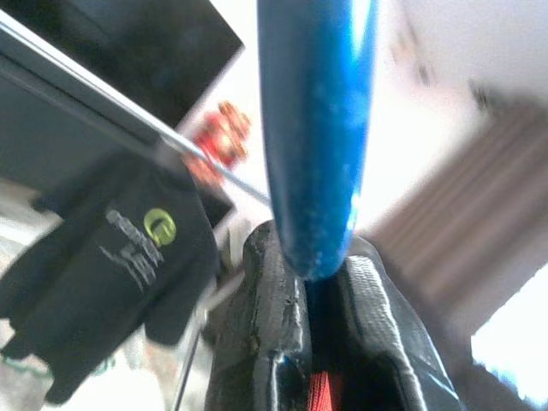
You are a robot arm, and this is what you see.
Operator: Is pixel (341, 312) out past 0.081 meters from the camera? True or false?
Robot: False
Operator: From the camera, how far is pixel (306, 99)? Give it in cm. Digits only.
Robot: 5.6
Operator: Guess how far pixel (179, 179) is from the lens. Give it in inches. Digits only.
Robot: 31.7
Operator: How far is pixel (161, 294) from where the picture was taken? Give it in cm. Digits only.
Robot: 83.1
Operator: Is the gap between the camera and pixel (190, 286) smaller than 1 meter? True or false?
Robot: True
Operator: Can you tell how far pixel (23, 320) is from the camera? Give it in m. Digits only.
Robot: 0.829
